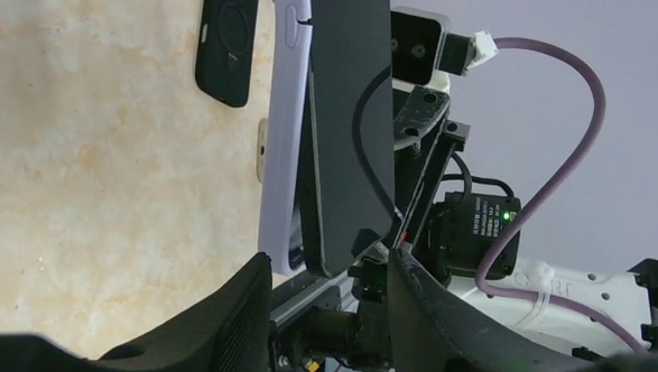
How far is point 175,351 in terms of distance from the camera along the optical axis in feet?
0.24

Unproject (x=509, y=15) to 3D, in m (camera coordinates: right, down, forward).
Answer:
(0.293, -0.277, 0.787)

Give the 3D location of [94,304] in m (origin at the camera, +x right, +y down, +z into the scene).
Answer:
(-0.174, 0.088, 0.356)

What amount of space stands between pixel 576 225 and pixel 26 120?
76.8 cm

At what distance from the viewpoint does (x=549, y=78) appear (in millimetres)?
774

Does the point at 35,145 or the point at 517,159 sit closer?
the point at 35,145

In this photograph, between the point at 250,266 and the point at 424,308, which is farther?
the point at 250,266

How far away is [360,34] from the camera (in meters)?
0.17

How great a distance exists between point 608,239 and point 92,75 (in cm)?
76.1

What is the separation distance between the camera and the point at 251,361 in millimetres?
96

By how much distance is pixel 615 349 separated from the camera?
0.38m

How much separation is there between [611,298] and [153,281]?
0.38 m

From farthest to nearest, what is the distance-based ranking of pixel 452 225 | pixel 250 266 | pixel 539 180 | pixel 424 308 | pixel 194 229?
pixel 539 180 > pixel 194 229 > pixel 452 225 > pixel 250 266 > pixel 424 308

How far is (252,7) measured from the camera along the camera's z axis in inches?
20.90

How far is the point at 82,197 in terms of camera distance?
349 mm

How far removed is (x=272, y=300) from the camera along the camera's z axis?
58.0 centimetres

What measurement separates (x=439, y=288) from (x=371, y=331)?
19.42 inches
